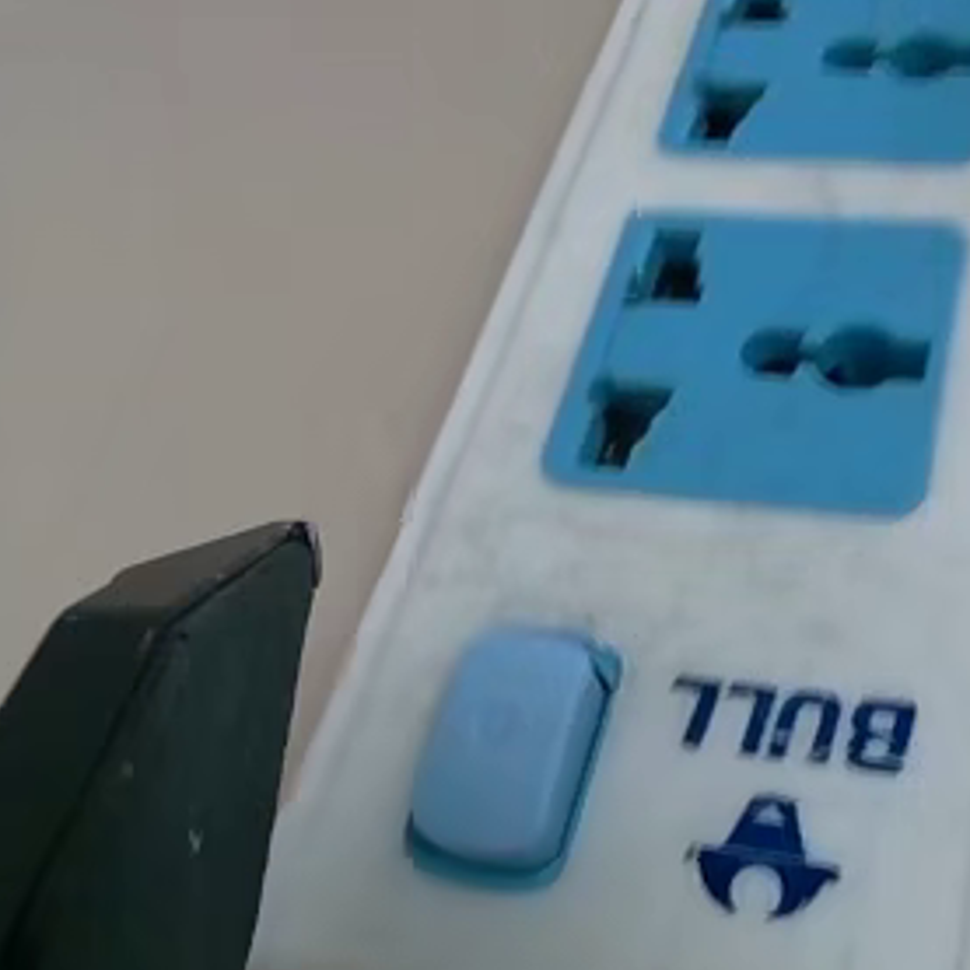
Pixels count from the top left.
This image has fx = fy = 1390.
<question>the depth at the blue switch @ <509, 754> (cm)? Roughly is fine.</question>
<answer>about 10 cm</answer>
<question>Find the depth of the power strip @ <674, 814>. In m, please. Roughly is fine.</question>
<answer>about 0.10 m</answer>
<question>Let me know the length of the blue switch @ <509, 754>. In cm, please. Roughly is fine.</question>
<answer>about 2 cm</answer>
